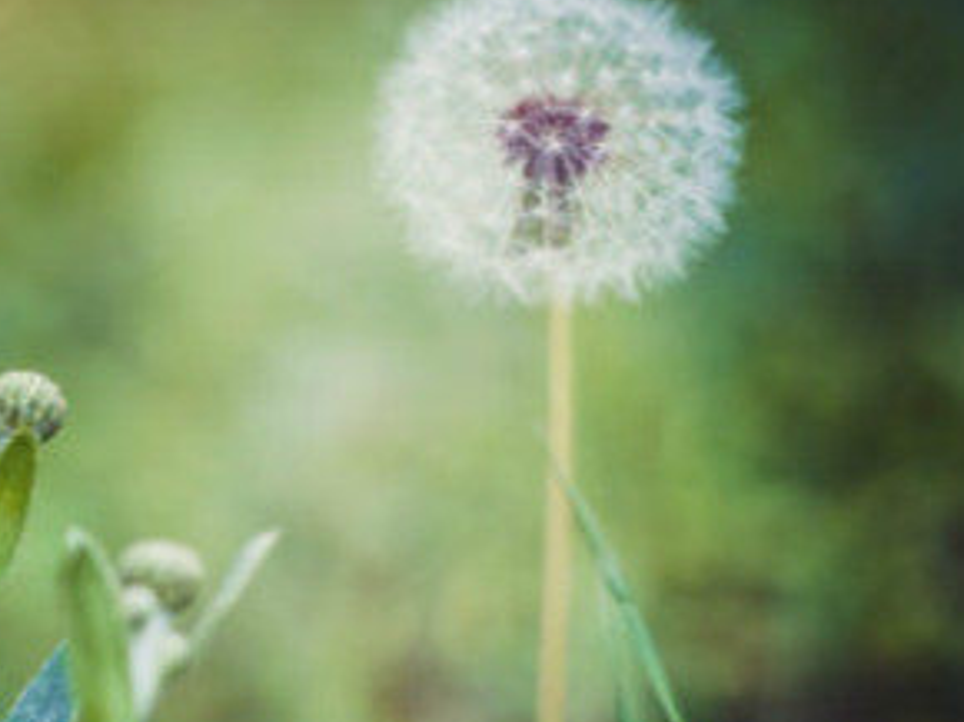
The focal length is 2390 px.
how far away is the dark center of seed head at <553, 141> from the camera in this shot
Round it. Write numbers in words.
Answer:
thirty-five centimetres
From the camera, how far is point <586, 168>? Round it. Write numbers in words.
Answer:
thirty-four centimetres
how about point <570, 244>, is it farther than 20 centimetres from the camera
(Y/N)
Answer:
Y
